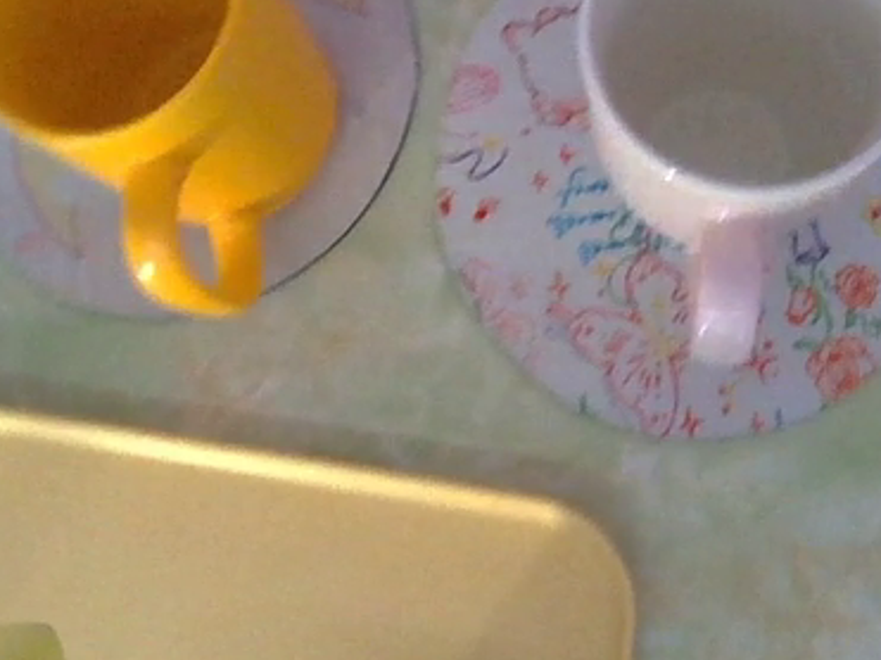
Query: In this view, is the flowered coaster at x=575, y=283 located to the right of the fingertips? Answer in JSON.
Result: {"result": true}
Query: In which vertical direction, as seen in the image, should the gripper move to get closer to the cup at x=758, y=27? Answer in JSON.
Result: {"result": "up"}
Query: Work out the camera-relative left/right, up/down and forward/back move that takes the cup at x=758, y=27 to the spot where the flowered coaster at x=575, y=283 is. Answer in mm. Count left and down and forward as positive. Answer in JSON.
Result: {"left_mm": 51, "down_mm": 75, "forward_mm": 38}
